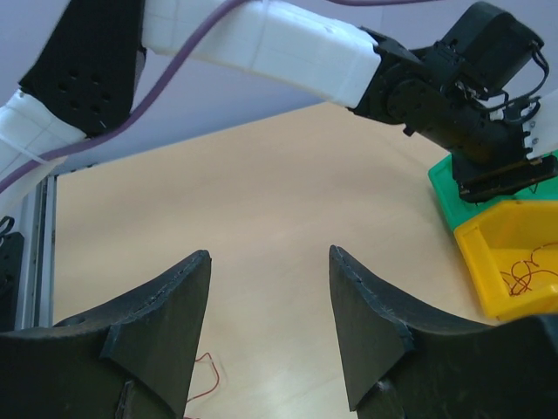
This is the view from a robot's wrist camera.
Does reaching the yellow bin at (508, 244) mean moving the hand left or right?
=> right
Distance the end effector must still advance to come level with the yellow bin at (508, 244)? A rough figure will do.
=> 16 centimetres
